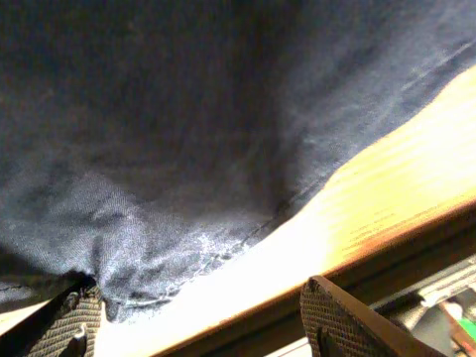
Q1. Say how far the tool tip is from the garment near <116, 133>.
A: 17 millimeters
B: 54 millimeters
C: 30 millimeters
A1. B: 54 millimeters

